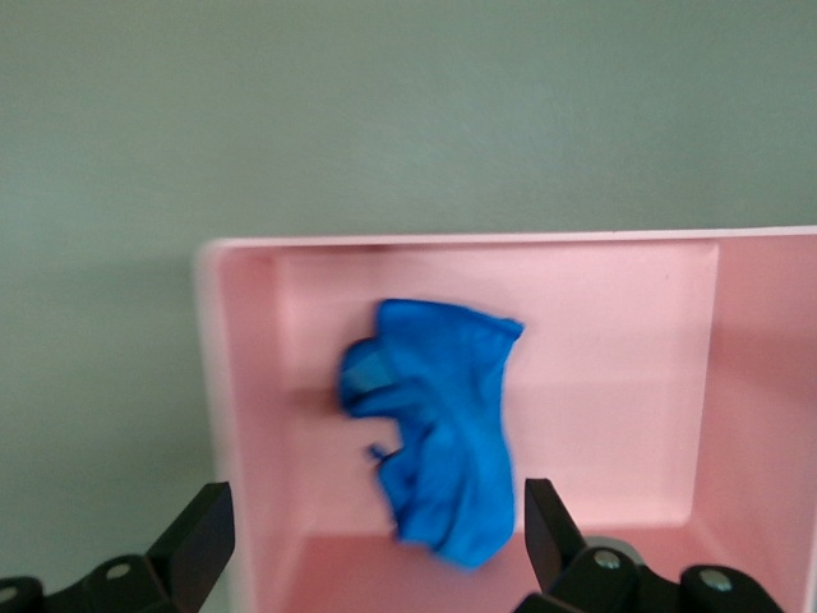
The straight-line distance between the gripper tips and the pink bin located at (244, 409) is 13 centimeters.
